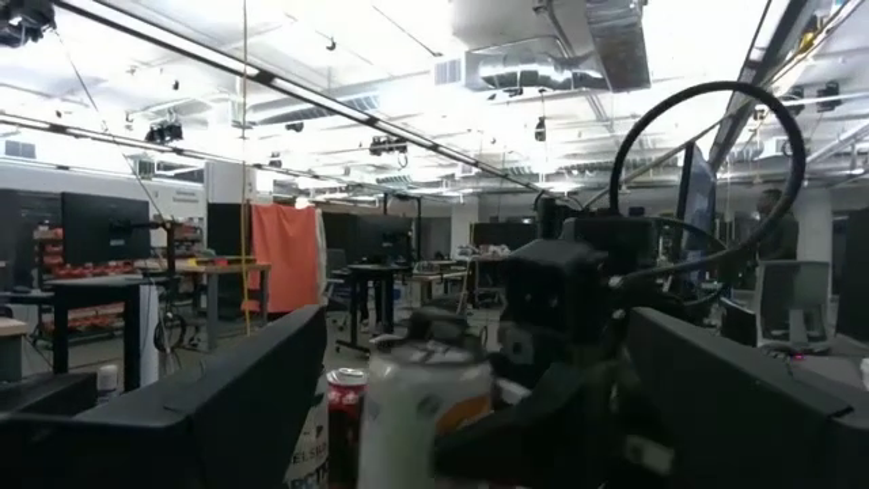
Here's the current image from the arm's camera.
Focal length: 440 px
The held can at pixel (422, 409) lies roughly eight centimetres from the fingertips.
